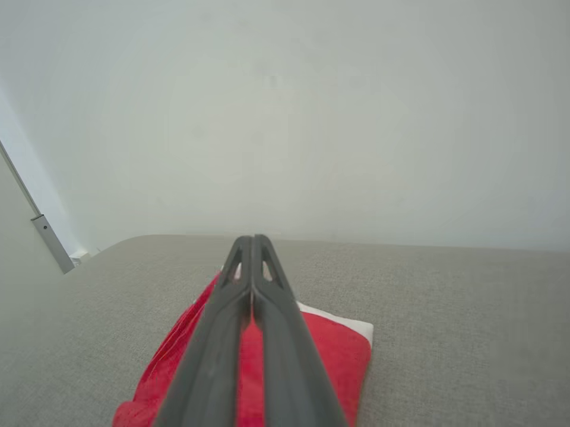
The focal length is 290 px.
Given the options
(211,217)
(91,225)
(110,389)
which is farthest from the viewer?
(91,225)

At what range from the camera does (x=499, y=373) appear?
0.201 metres

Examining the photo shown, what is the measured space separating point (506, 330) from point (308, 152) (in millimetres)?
418

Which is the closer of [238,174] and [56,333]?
[56,333]

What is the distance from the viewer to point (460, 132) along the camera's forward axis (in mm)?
459

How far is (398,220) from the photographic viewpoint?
1.791 ft

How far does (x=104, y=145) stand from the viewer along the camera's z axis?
794mm

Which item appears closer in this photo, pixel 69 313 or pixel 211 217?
pixel 69 313

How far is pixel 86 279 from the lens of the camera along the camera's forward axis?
0.504 metres

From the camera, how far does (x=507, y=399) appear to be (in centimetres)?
18.4

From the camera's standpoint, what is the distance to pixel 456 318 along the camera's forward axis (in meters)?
0.253

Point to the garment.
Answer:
(333,350)

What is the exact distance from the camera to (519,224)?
1.538 feet

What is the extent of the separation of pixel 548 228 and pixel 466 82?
0.249 meters

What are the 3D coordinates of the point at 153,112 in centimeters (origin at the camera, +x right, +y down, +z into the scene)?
(-30.8, -23.7, 67.9)

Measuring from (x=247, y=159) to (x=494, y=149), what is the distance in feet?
1.396

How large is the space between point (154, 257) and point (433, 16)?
1.872 ft

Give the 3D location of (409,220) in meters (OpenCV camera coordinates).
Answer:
(0.220, 0.014, 0.538)
